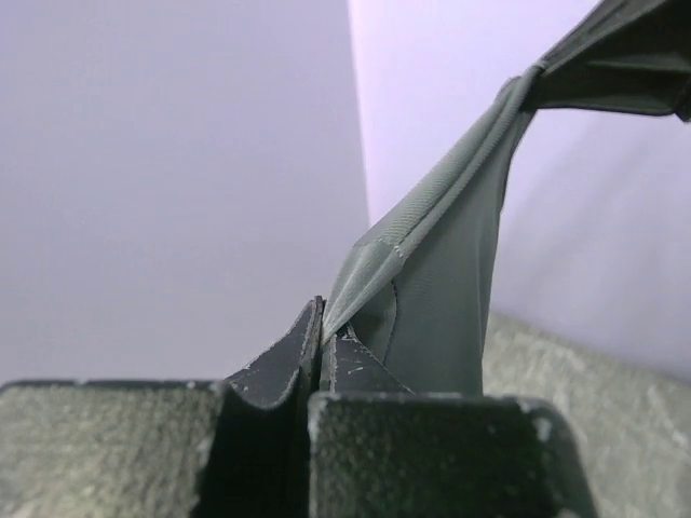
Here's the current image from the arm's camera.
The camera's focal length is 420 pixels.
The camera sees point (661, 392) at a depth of 68.3 cm.
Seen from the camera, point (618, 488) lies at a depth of 57.1 cm.
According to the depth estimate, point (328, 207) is 89.0 cm from the camera.
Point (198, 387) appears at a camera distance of 3.4 cm.
